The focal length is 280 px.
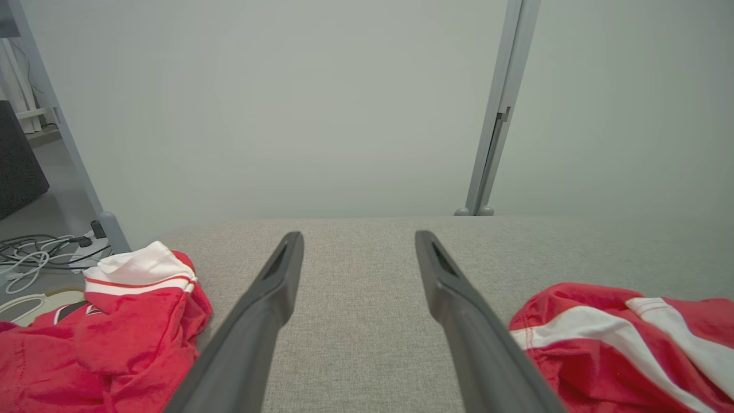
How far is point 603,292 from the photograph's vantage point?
236mm

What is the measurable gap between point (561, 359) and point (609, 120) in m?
0.759

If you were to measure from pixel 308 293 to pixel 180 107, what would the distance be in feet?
1.846

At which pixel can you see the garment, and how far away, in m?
(619, 345), 0.181 m

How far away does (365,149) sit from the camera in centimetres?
67.3

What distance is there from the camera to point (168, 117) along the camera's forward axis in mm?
607

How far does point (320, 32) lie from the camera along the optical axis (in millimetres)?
554

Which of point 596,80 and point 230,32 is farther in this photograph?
point 596,80

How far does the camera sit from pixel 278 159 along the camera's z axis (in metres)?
0.671

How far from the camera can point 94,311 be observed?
0.697ft

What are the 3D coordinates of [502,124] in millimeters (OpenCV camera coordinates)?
(326, -229, 673)

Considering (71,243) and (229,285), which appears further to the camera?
(71,243)

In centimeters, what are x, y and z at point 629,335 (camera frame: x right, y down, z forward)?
(17.5, 7.7, 17.9)

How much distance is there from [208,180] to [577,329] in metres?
0.749

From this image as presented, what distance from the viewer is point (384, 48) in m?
0.574

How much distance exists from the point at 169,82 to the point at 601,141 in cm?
102.5

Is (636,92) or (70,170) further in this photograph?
(70,170)

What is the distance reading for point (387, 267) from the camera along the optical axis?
33.2 cm
